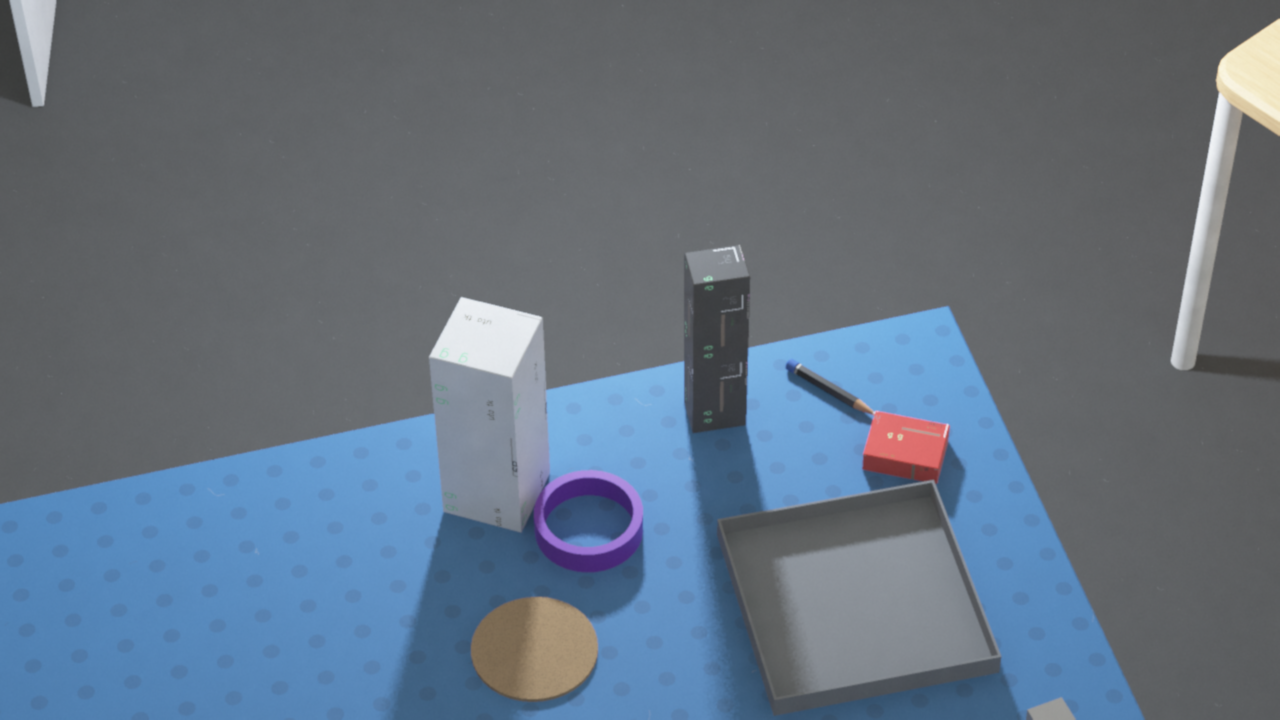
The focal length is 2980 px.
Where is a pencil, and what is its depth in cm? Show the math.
Pixel: (827, 386)
Opposite edges: (787, 363), (874, 414)
Apparent span = √((874 - 787)² + (414 - 363)²) = 101 px
Actual span ≈ 9.2 cm
Distance = focal length × actual span / apparent span = 2980 × 9.2 / 101 = 271.4 cm
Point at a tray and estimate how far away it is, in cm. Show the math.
Pixel: (856, 597)
Opposite edges: (743, 618), (969, 574)
Apparent span = √((969 - 743)² + (618 - 574)²) = 230 px
Actual span ≈ 19.3 cm
Distance = focal length × actual span / apparent span = 2980 × 19.3 / 230 = 250.1 cm
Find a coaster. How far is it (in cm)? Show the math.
Pixel: (534, 649)
Opposite edges: (471, 649), (597, 649)
Apparent span = 597 - 471 = 126 px
Actual span ≈ 10.3 cm
Distance = focal length × actual span / apparent span = 2980 × 10.3 / 126 = 243.6 cm
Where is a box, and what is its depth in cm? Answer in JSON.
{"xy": [491, 413], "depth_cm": 241.4}
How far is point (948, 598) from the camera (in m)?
2.461
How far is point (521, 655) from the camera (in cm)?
242.5
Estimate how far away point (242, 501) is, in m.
2.543
